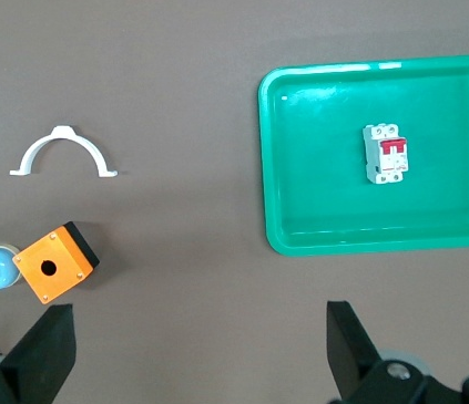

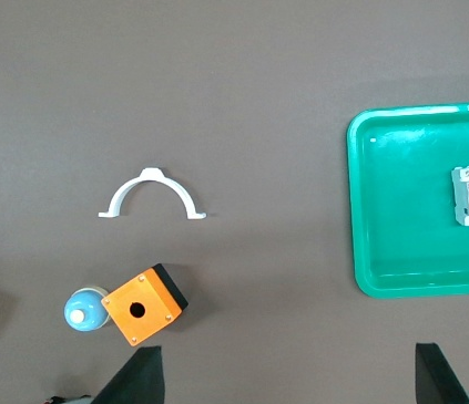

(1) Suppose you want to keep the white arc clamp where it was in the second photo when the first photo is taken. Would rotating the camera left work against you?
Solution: no
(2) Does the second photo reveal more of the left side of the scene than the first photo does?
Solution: yes
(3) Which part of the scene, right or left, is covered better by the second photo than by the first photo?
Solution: left
